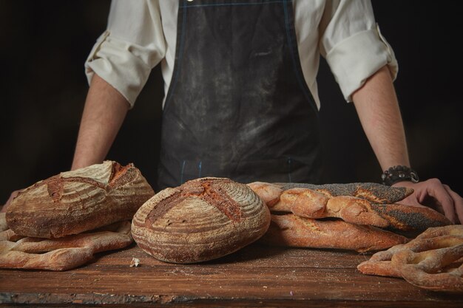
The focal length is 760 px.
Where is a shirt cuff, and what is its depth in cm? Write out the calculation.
Pixel: (360, 60)
Edge pixels: (334, 77), (387, 42)
Span in pixels = sqrt((387 - 334)**2 + (77 - 42)**2) = 64 px
Real span ~ 14.5 cm
Depth = focal length * real span / span in pixels = 760 * 14.5 / 64 = 172.2 cm
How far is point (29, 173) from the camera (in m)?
1.857
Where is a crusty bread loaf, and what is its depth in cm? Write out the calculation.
Pixel: (350, 204)
Edge pixels: (248, 184), (450, 222)
Span in pixels = sqrt((450 - 248)**2 + (222 - 184)**2) = 206 px
Real span ~ 34.0 cm
Depth = focal length * real span / span in pixels = 760 * 34.0 / 206 = 125.4 cm
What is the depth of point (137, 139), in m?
2.128
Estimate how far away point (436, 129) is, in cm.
197.3
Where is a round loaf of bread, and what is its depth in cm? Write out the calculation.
Pixel: (200, 220)
Edge pixels: (132, 232), (268, 210)
Span in pixels = sqrt((268 - 132)**2 + (232 - 210)**2) = 138 px
Real span ~ 22.2 cm
Depth = focal length * real span / span in pixels = 760 * 22.2 / 138 = 122.3 cm
